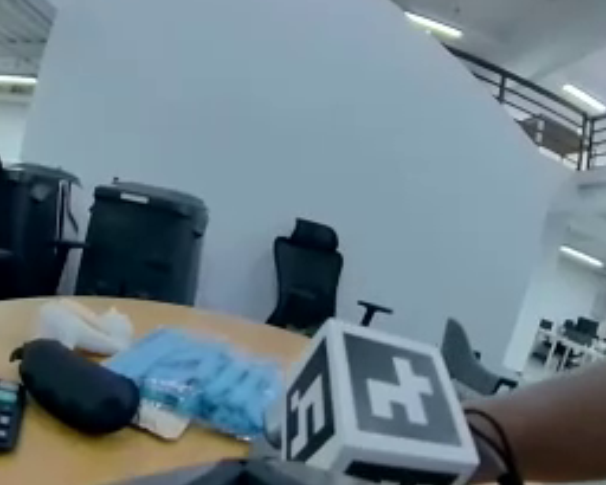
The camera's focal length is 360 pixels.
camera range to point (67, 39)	6.9 feet
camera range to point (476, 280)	8.4 feet
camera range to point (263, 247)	7.5 feet
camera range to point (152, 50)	7.1 feet
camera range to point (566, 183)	13.0 feet
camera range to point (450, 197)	8.2 feet
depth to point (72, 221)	6.1 feet
